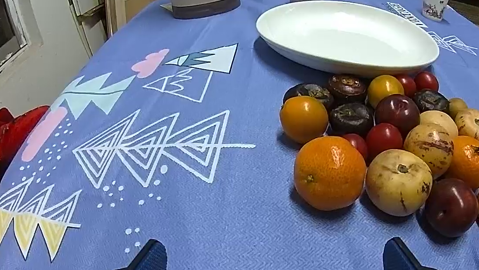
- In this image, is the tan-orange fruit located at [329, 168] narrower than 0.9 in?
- no
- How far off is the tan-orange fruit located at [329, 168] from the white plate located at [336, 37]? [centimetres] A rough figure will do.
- around 29 cm
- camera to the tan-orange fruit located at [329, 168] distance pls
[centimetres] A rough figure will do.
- around 16 cm
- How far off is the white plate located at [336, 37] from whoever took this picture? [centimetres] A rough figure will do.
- around 36 cm
